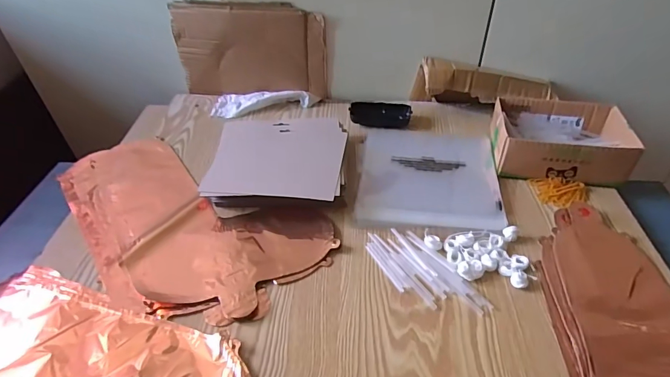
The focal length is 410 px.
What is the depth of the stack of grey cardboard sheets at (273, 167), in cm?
62.3
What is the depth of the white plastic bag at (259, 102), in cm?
77.8
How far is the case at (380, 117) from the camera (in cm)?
74.2
